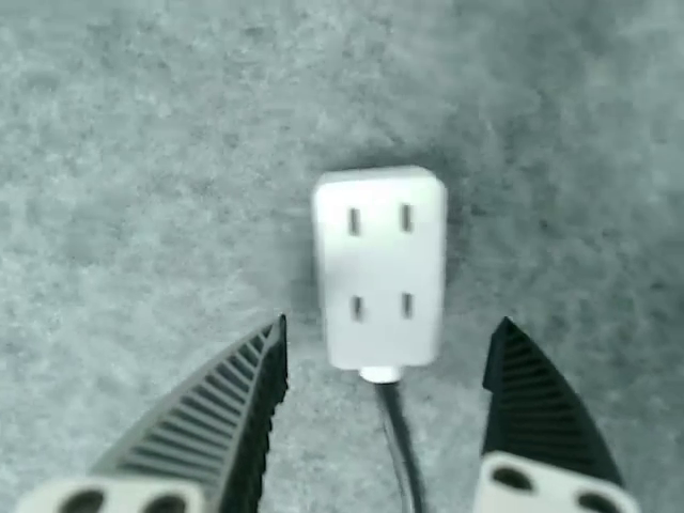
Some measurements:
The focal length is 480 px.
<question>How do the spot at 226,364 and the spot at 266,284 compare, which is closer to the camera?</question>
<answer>The spot at 226,364</answer>
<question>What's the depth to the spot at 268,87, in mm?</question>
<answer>115 mm</answer>
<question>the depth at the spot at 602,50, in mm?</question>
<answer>112 mm</answer>
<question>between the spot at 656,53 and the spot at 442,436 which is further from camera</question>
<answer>The spot at 442,436</answer>
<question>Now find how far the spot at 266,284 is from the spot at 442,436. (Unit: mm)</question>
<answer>64 mm</answer>
